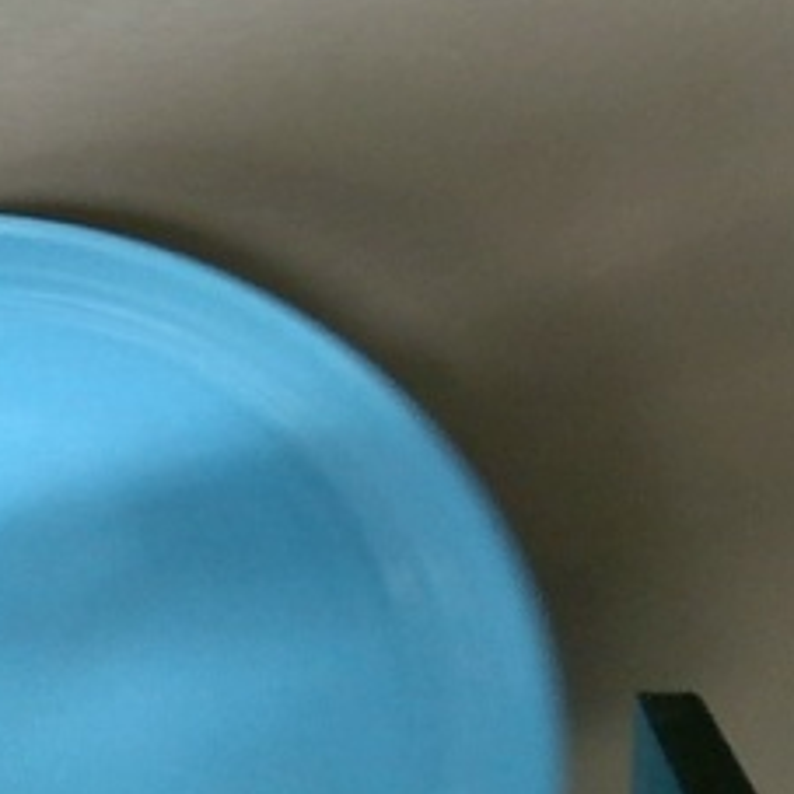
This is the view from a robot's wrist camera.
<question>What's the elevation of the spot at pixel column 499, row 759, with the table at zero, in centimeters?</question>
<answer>approx. 2.0cm</answer>
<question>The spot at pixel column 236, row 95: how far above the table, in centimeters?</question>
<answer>approx. 0.0cm</answer>
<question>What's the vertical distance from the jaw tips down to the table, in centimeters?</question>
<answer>approx. 7.9cm</answer>
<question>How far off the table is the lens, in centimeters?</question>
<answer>approx. 23.1cm</answer>
